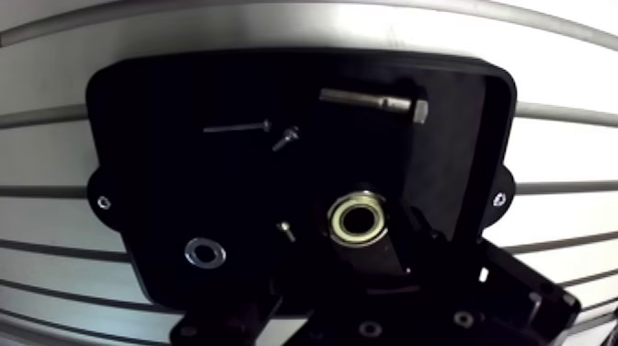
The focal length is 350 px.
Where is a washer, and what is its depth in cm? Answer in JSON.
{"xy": [204, 252], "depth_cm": 19.6}
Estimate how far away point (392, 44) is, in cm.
14.7
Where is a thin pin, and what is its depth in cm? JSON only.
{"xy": [236, 129], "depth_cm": 15.8}
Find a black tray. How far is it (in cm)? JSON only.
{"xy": [129, 100], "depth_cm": 15.4}
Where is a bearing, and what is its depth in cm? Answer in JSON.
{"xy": [359, 220], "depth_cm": 18.1}
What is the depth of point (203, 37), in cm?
14.6
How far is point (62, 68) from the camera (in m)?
0.149
